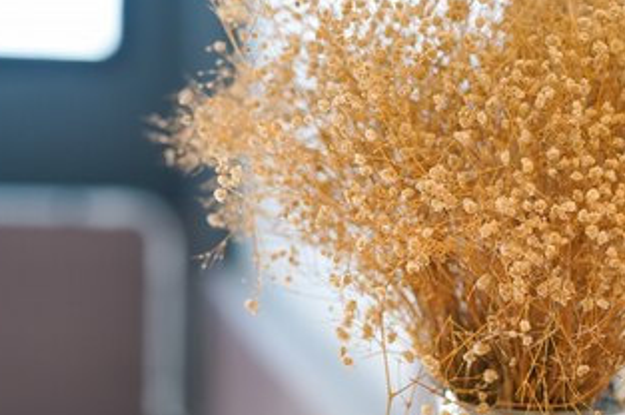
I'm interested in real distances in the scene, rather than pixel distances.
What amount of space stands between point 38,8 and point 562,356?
3082mm

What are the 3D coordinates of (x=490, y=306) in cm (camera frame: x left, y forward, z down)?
(-11, 106, 6)

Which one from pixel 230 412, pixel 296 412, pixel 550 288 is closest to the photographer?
pixel 550 288

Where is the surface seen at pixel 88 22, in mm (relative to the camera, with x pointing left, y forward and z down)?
(542, 4084, -448)

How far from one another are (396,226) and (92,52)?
313 cm

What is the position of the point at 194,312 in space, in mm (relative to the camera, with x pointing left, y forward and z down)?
(278, 3947, 248)

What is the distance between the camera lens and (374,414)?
7.12 ft

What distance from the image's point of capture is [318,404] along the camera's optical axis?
98.6 inches

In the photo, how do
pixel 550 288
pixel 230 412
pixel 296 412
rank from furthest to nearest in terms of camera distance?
pixel 230 412, pixel 296 412, pixel 550 288

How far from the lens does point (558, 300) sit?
39.5 inches

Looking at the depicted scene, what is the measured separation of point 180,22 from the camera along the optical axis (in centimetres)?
409

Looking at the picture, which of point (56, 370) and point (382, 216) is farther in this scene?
point (56, 370)

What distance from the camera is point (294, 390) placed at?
8.89 ft

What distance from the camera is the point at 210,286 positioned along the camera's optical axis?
3.79m

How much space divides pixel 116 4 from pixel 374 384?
2.09 meters

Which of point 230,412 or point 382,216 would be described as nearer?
point 382,216

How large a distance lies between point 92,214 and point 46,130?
286mm

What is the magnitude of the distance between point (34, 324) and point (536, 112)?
2.83 m

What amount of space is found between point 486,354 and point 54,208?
286 centimetres

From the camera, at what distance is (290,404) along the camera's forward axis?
9.04 ft

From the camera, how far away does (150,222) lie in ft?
12.8

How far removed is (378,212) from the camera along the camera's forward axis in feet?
3.47

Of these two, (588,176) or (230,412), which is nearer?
(588,176)
